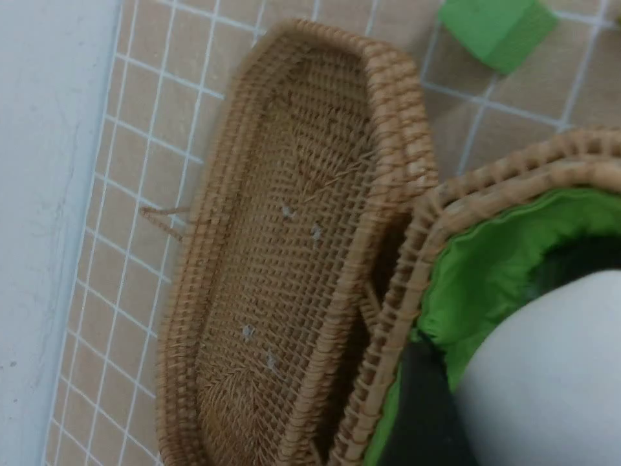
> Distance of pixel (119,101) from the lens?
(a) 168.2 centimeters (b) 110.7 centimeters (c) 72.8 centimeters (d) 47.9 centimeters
d
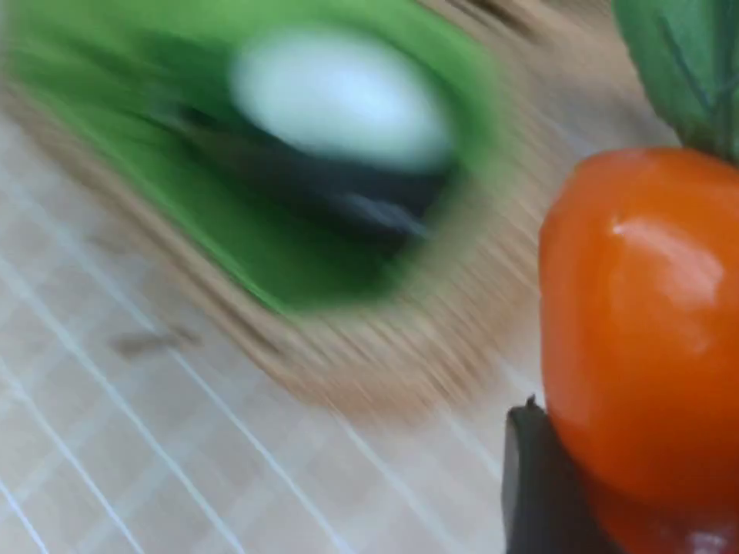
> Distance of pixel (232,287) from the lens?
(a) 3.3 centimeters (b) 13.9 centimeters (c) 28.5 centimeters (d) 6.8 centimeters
c
